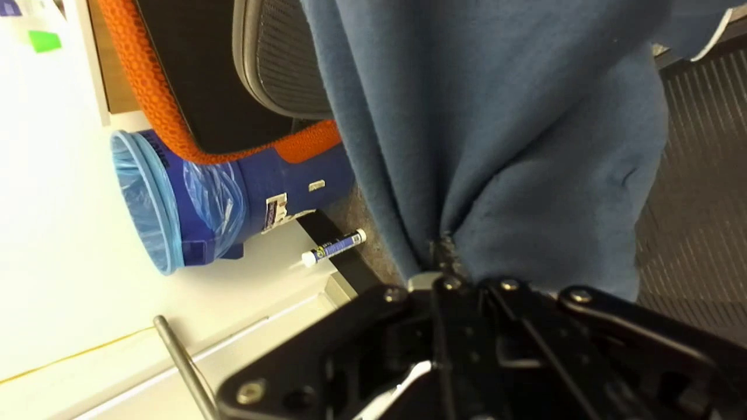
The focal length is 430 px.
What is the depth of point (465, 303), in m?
0.115
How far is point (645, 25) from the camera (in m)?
0.123
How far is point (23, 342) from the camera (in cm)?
131.1
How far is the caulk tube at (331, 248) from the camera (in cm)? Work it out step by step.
Real size ≈ 29.9 cm
Edges: (302, 262), (365, 233)
Apparent size = √((365 − 302)² + (262 − 233)²) = 69 px
Depth = focal length × real size / apparent size = 430 × 29.9 / 69 = 186.3 cm
